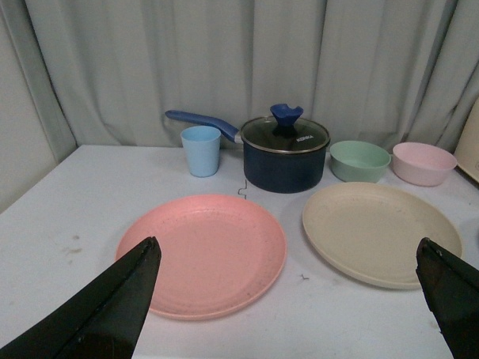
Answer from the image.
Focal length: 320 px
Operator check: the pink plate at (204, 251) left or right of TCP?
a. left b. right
a.
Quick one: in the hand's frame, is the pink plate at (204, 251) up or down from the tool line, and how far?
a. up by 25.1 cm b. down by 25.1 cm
b.
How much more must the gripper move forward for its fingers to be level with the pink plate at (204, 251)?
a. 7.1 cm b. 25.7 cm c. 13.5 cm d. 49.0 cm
b.
